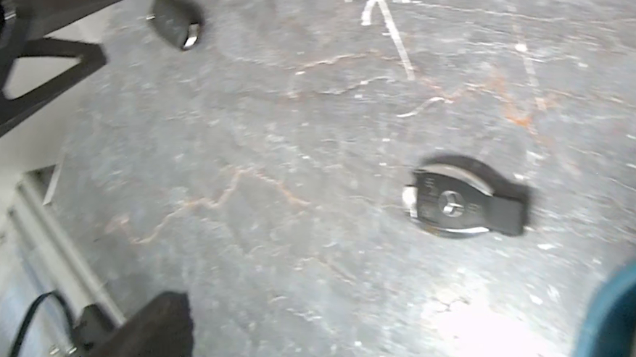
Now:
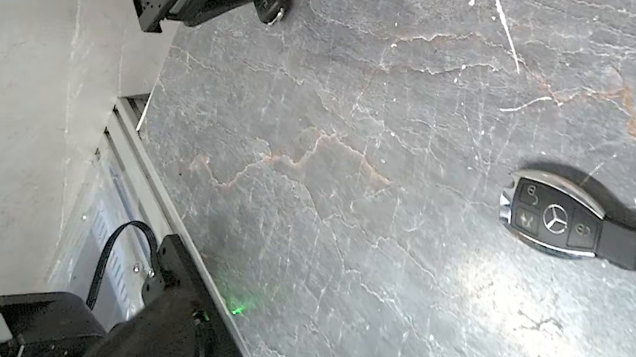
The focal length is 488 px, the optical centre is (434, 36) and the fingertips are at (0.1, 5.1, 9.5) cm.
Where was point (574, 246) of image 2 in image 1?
[470, 225]
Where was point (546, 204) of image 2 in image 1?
[443, 192]
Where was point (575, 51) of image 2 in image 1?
[456, 53]
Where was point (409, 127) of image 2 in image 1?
[320, 147]
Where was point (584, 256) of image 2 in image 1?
[479, 233]
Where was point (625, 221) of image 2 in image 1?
[509, 194]
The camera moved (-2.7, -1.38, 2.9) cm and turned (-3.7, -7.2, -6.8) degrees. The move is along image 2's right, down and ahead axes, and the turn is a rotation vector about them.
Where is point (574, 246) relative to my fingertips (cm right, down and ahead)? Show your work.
Same point in image 1: (470, 225)
Lens distortion: small
Without the rotation = (470, 225) rotated by (3.7, 7.2, 6.8) degrees = (510, 199)
Shift in x = 510 - 574 = -64 px
Pixels from centre = 510 - 434 = 76 px
Depth = (focal length · move right - pixels from centre · move ahead) / shift = (488 · (-2.7) - 76 · 2.9) / (-64) = (-1317.6 - 220.4) / (-64) = -1538 / (-64) = 24.0 cm
Right of the camera ≈ 6.9 cm
Down from the camera ≈ 9.7 cm
From the fingertips = (right, down, depth) - fingertips = (6.9, 9.7, 24.0) - (0.1, 5.1, 9.5) = (6.8, 4.6, 14.5) cm
Between the fingers? no
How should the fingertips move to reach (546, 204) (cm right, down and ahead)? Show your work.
Same point in image 1: (443, 192)
Lens distortion: small
Without the rotation = (443, 192) rotated by (3.7, 7.2, 6.8) degrees = (487, 163)
Shift in x = 487 - 546 = -59 px
Pixels from centre = 487 - 434 = 53 px
Depth = (focal length · move right - pixels from centre · move ahead) / shift = (488 · (-2.7) - 53 · 2.9) / (-59) = (-1317.6 - 153.7) / (-59) = -1471.3 / (-59) = 24.9 cm
Right of the camera ≈ 5.7 cm
Down from the camera ≈ 8.0 cm
From the fingertips = (right, down, depth) - fingertips = (5.7, 8.0, 24.9) - (0.1, 5.1, 9.5) = (5.6, 2.9, 15.4) cm
Between the fingers? no
